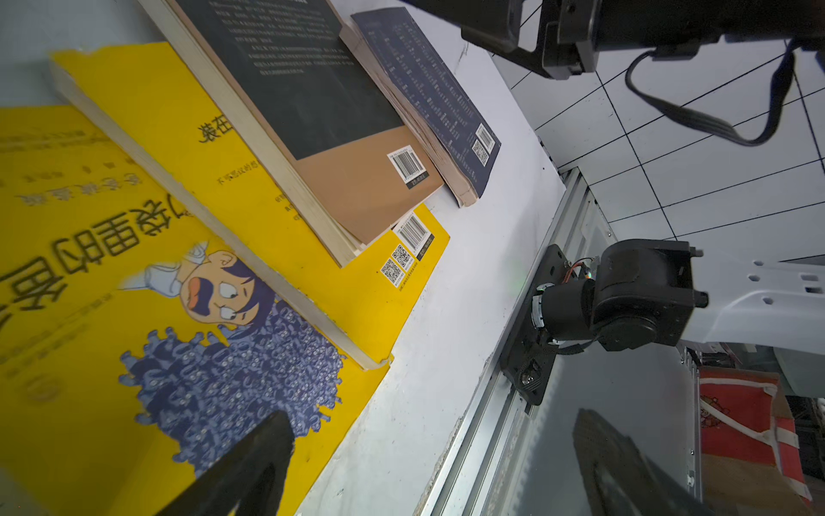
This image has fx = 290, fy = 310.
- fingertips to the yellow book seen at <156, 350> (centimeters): 12.1
